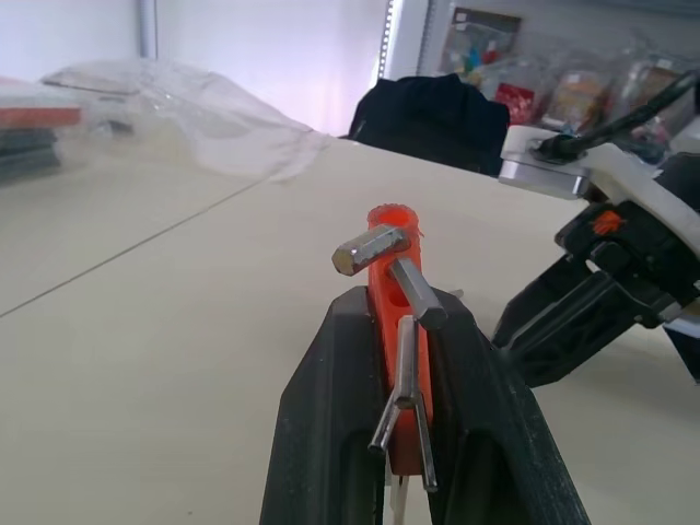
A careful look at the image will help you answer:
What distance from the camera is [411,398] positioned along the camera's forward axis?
61 millimetres

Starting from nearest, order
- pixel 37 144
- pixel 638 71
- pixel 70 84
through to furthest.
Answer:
1. pixel 37 144
2. pixel 70 84
3. pixel 638 71

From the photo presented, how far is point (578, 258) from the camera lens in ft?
0.641

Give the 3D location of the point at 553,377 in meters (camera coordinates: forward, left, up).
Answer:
(0.179, -0.085, -0.047)

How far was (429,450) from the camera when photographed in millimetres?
62

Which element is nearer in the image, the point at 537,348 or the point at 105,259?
the point at 537,348

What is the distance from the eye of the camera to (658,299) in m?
0.176

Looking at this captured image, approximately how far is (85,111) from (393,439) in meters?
0.429

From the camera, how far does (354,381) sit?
2.48 inches

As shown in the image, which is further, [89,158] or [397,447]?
[89,158]

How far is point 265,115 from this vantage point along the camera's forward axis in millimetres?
625

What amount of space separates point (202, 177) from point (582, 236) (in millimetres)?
352

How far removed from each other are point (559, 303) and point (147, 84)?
519mm

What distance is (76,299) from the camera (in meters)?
0.234

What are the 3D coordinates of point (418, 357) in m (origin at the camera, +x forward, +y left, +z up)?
(0.066, -0.010, -0.014)

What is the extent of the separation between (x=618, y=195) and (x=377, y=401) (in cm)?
17.1

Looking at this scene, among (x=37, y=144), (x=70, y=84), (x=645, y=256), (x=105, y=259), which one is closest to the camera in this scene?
(x=645, y=256)

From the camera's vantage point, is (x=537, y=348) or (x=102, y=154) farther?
(x=102, y=154)

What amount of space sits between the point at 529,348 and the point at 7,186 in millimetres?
395

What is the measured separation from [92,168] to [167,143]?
0.093m

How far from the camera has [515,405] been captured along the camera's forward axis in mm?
61

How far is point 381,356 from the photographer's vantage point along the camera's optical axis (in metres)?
0.070

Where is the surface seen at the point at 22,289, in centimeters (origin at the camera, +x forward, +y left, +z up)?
(23.4, 18.0, -1.3)
